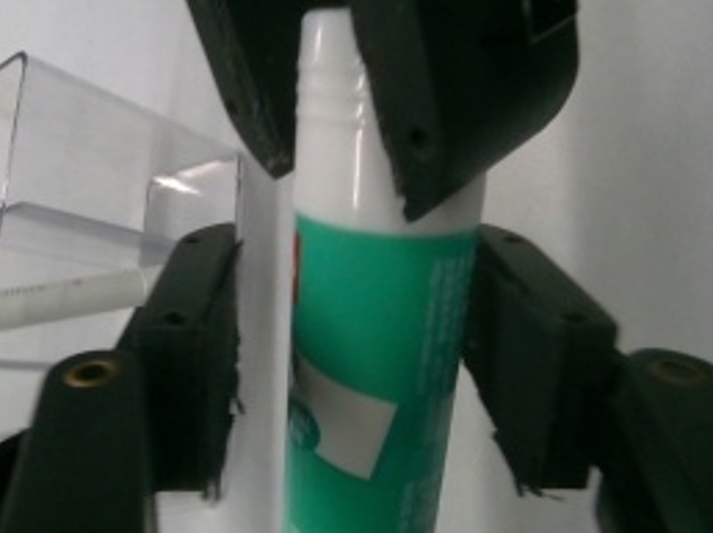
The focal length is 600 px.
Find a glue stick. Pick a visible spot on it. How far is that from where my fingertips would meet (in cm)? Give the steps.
Where the fingertips would meet: at (339, 277), depth ≈ 11.4 cm
Glue stick: at (382, 266), depth ≈ 7.5 cm
Ahead = object depth - fingertip depth = 7.5 - 11.4 = -3.9 cm
Right of the fingertips ≈ 0.2 cm
Down from the fingertips ≈ -0.4 cm
Straight-line distance = √(ahead² + right² + down²) = √((-3.9)² + 0.2² + (-0.4)²) = 3.9 cm
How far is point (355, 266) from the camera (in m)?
0.076
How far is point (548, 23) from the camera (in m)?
0.059
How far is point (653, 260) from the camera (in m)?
0.133
